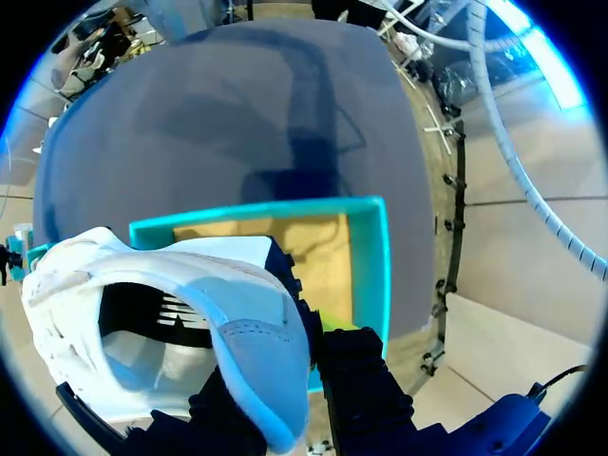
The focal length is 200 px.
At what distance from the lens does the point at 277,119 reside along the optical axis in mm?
374

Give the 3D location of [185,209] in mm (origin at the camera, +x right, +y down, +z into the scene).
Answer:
(-236, -47, 358)

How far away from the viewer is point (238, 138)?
1.200ft

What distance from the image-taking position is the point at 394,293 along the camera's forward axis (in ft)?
1.37

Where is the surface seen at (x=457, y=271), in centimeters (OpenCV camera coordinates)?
(126.7, 31.3, 126.0)

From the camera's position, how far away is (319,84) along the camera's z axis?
38.1 cm

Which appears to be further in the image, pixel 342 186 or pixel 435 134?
pixel 435 134

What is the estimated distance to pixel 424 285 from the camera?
0.43 meters

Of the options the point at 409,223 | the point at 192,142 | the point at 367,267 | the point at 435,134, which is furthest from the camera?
the point at 435,134

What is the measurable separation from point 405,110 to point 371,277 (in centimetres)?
44.1

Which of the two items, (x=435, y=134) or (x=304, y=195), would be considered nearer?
(x=304, y=195)

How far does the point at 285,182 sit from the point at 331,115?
189mm

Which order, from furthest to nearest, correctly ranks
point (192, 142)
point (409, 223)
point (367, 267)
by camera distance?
point (409, 223)
point (192, 142)
point (367, 267)

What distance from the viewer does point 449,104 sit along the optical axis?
1202mm

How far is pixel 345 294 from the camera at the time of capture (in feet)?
1.31

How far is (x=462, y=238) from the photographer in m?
1.23

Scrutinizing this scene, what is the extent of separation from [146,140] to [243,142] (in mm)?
259

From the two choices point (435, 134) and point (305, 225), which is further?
point (435, 134)

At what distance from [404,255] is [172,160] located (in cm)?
56.0

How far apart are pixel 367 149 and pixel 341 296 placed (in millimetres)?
321

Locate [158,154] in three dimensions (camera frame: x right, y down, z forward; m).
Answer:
(-0.325, -0.177, 0.343)

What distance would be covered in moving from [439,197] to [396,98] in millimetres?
1212

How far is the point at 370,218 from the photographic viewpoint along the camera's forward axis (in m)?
0.29
